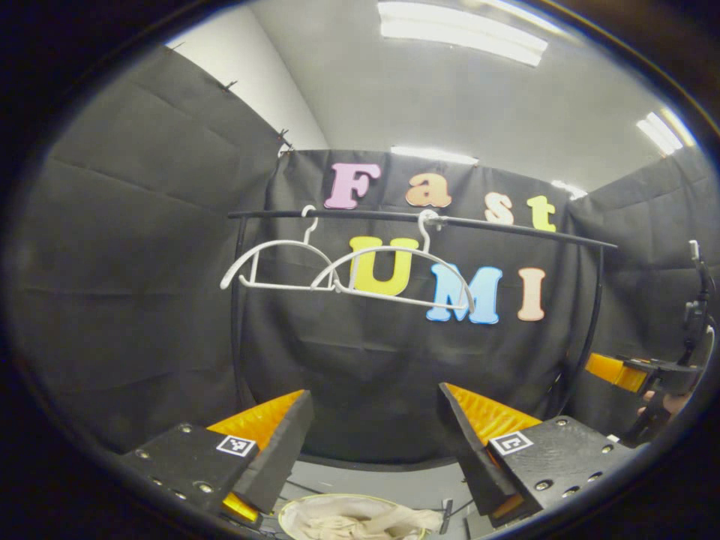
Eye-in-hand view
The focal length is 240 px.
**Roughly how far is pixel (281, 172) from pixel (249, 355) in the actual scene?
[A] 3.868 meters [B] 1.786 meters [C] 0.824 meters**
[C]

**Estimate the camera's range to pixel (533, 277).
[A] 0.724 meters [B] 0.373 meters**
[A]

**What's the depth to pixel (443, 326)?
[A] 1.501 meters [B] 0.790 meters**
[B]

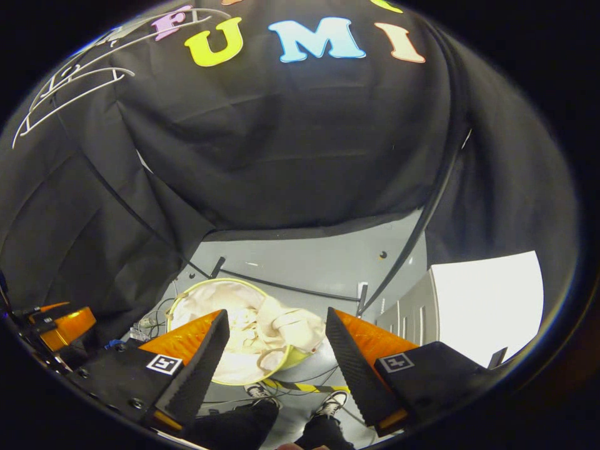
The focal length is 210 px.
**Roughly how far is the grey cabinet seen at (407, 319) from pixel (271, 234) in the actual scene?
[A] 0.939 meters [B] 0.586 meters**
[A]

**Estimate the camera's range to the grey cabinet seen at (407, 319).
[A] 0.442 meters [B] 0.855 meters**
[A]

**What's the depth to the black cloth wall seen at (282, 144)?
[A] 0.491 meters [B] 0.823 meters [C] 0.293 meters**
[B]

